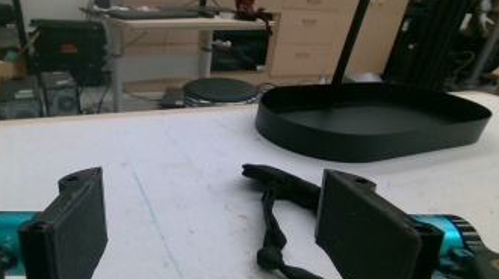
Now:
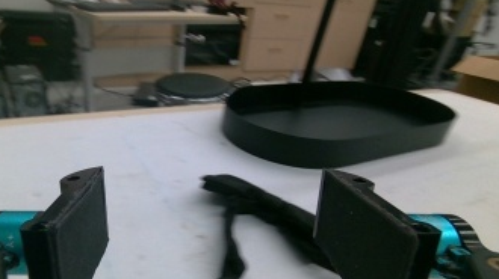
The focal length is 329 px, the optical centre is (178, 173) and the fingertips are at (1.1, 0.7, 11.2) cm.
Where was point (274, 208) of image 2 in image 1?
[310, 193]
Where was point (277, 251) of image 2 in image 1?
[313, 230]
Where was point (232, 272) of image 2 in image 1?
[273, 243]
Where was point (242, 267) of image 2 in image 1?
[283, 240]
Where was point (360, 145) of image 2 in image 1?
[392, 141]
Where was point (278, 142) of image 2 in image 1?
[311, 138]
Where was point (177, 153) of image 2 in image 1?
[216, 146]
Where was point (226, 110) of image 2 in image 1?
[259, 109]
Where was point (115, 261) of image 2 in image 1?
[169, 234]
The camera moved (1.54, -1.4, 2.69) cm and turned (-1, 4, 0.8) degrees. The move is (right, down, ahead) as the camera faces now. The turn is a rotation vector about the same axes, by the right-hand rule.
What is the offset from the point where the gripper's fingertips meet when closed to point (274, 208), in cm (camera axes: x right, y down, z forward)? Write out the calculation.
In image 1: (310, 193)
Lens distortion: small
With the camera's turn undone = (310, 193) rotated by (1, -4, -0.8) degrees = (284, 185)
Disparity in y = 185 − 208 = -23 px
Pixels from centre = 185 − 173 = 12 px
Depth = (focal length × move down − pixels from centre × move ahead) ÷ disparity = (329 × (-1.4) − 12 × 2.69) ÷ (-23) = (-460.6 − 32.28) ÷ (-23) = -492.88 ÷ (-23) = 21.4 cm
Right of the camera = (x − centre x) × depth ÷ focal length = (274 − 178) × 21.4 ÷ 329 = 6.2 cm
Down from the camera = (y − centre y) × depth ÷ focal length = (208 − 173) × 21.4 ÷ 329 = 2.3 cm
From the fingertips = (right, down, depth) − fingertips = (6.2, 2.3, 21.4) − (1.1, 0.7, 11.2) = (5.1, 1.6, 10.2) cm
Between the fingers? no
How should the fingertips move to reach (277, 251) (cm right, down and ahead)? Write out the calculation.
In image 1: (313, 230)
Lens distortion: small
With the camera's turn undone = (313, 230) rotated by (1, -4, -0.8) degrees = (287, 221)
Disparity in y = 221 − 251 = -30 px
Pixels from centre = 221 − 173 = 48 px
Depth = (focal length × move down − pixels from centre × move ahead) ÷ disparity = (329 × (-1.4) − 48 × 2.69) ÷ (-30) = (-460.6 − 129.12) ÷ (-30) = -589.72 ÷ (-30) = 19.7 cm
Right of the camera = (x − centre x) × depth ÷ focal length = (277 − 178) × 19.7 ÷ 329 = 5.9 cm
Down from the camera = (y − centre y) × depth ÷ focal length = (251 − 173) × 19.7 ÷ 329 = 4.7 cm
From the fingertips = (right, down, depth) − fingertips = (5.9, 4.7, 19.7) − (1.1, 0.7, 11.2) = (4.8, 4.0, 8.5) cm
Between the fingers? no
